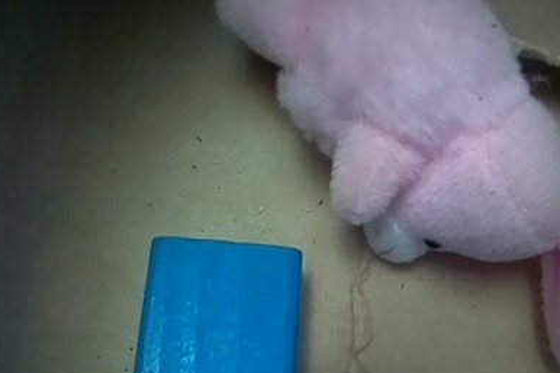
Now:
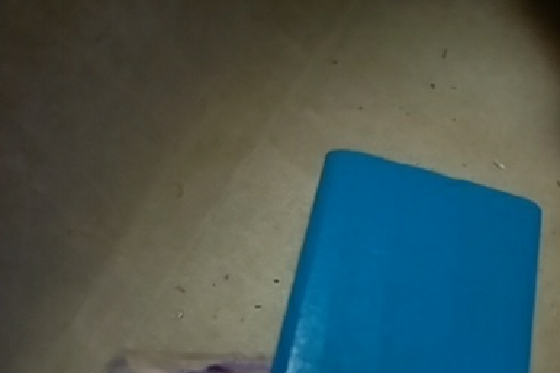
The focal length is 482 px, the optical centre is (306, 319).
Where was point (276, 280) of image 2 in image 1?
[131, 348]
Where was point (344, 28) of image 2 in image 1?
[121, 147]
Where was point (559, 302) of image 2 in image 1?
[330, 294]
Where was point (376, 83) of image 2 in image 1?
[157, 182]
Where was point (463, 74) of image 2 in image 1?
[217, 151]
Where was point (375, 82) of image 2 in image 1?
[156, 181]
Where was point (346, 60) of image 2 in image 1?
[130, 172]
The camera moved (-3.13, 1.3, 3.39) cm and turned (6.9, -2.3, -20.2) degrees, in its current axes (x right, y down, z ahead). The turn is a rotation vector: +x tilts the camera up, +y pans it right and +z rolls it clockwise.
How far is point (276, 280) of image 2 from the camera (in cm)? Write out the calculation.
In image 1: (131, 348)
Lens distortion: small
With the camera's turn undone = (131, 348) rotated by (-6.9, 2.3, 20.2) degrees = (142, 346)
Disparity in x = 142 − 276 = -134 px
Pixels from centre = 142 − 306 = -164 px
Depth = (focal length × move right − pixels from centre × move ahead) ÷ disparity = (482 × (-3.13) − (-164) × 3.39) ÷ (-134) = (-1508.66 − (-555.96)) ÷ (-134) = -952.7 ÷ (-134) = 7.1 cm
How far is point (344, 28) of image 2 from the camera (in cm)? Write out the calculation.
In image 1: (121, 147)
Lens distortion: too large to triangulate
Depth ≈ 8.3 cm
